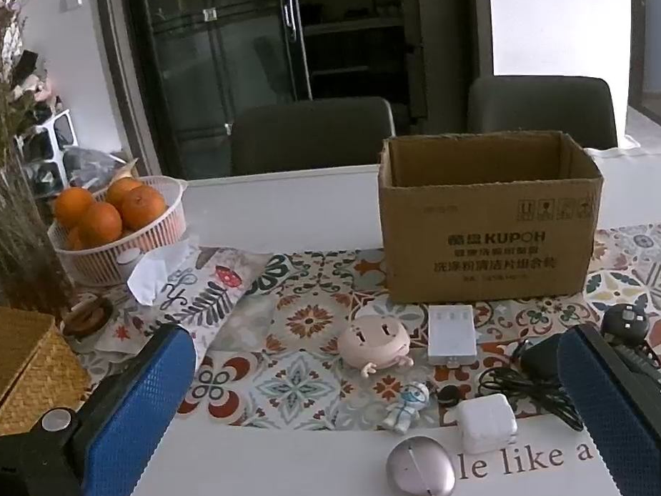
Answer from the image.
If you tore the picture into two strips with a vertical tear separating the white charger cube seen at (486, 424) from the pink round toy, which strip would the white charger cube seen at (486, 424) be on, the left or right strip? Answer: Right
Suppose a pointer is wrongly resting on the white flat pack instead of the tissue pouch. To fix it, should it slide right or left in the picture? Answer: Left
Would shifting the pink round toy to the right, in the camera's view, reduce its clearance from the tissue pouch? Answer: No
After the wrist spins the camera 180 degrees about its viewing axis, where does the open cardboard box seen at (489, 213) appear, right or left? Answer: Left
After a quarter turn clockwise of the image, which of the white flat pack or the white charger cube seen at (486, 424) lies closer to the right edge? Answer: The white flat pack
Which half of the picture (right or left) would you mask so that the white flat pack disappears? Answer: Right
